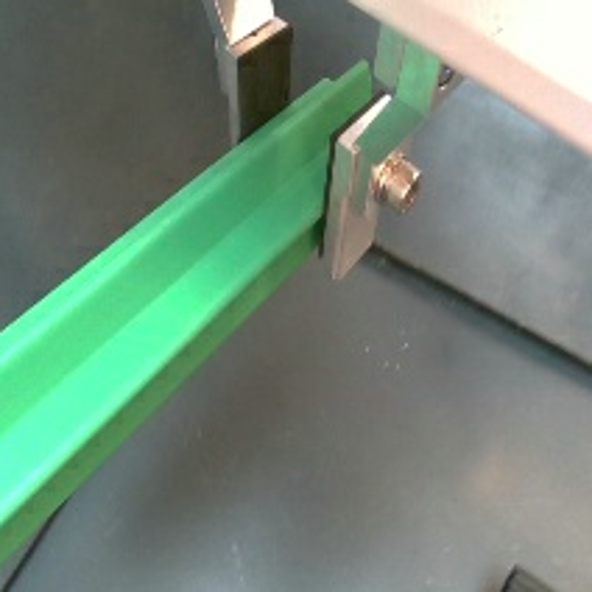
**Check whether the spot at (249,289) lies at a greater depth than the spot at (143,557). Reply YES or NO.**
NO

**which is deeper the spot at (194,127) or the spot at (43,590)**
the spot at (194,127)

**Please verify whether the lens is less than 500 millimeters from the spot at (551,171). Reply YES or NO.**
YES

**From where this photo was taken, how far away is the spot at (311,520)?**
about 236 millimeters

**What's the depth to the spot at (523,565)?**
about 233 millimeters

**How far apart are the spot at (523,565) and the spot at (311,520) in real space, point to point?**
about 111 millimeters

